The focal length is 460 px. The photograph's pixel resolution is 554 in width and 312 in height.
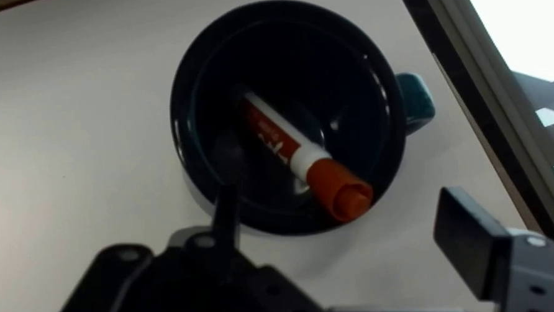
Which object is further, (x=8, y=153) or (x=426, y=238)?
(x=426, y=238)

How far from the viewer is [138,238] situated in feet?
0.844

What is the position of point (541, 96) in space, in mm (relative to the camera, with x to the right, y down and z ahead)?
(611, -137, 1090)

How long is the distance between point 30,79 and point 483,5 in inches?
44.56

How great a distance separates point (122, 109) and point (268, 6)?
115mm

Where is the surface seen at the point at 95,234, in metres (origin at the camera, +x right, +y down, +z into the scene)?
(-0.103, 0.044, 0.253)

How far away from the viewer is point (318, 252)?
0.913ft

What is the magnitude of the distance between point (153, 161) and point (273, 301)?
0.196m

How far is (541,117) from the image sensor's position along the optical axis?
3.642ft

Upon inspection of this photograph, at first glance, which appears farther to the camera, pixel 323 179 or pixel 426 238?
pixel 426 238

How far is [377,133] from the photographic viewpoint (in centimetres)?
22.1

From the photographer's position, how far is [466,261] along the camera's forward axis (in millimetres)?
149

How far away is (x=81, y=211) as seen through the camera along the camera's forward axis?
0.834 feet

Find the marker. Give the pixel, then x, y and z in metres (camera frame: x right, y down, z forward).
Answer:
(306, 161), at (0.012, 0.003, 0.195)

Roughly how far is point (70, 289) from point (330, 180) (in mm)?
162

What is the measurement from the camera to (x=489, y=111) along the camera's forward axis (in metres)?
1.194

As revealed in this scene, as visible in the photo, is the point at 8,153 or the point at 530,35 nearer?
the point at 8,153

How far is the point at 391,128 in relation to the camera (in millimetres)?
217
